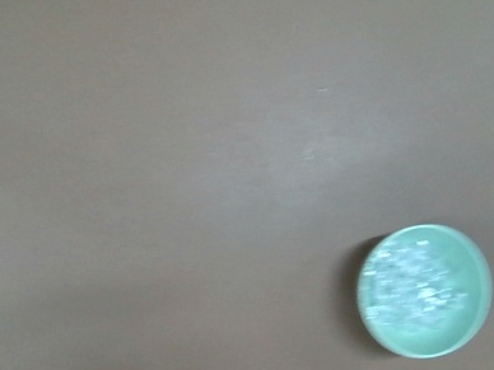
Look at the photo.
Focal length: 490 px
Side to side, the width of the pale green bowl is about 0.137 meters.
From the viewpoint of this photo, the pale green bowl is 0.521 meters away.
